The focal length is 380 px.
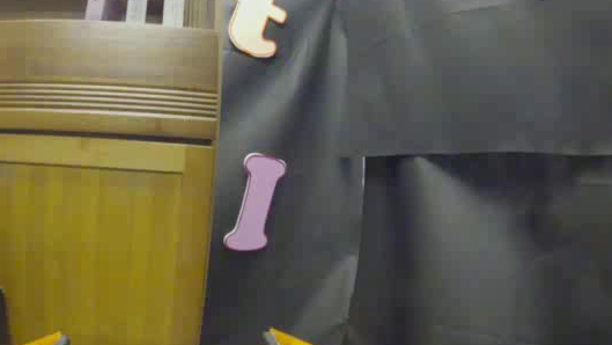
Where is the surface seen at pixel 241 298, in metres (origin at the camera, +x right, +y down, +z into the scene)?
(-0.172, 0.418, 1.015)

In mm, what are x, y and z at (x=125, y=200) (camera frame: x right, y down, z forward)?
(-192, 34, 358)

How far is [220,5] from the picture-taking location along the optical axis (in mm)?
432

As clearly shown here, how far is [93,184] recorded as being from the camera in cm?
34.0

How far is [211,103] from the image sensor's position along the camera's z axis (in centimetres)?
40.8

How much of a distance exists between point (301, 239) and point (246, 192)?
0.24 metres

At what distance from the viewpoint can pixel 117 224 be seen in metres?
0.35

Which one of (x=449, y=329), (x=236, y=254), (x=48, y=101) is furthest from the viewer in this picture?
(x=236, y=254)

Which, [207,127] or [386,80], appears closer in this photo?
[207,127]

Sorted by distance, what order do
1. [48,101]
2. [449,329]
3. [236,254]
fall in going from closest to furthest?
1. [48,101]
2. [449,329]
3. [236,254]

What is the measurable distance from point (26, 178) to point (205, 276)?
243 millimetres

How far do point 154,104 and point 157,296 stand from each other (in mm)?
253

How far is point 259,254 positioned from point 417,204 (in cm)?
47.4

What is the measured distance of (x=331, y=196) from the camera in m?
1.15

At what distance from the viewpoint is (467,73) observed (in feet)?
2.57

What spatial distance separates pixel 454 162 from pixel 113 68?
747 millimetres

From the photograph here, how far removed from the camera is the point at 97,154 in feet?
1.12

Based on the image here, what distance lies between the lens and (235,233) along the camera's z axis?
1007mm

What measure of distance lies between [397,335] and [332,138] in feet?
2.24

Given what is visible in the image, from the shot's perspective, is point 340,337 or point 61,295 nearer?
point 61,295

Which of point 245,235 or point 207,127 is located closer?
point 207,127

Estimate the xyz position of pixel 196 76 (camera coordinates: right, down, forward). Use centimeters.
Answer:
(-12.1, -12.8, 40.2)

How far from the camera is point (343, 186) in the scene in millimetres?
1169
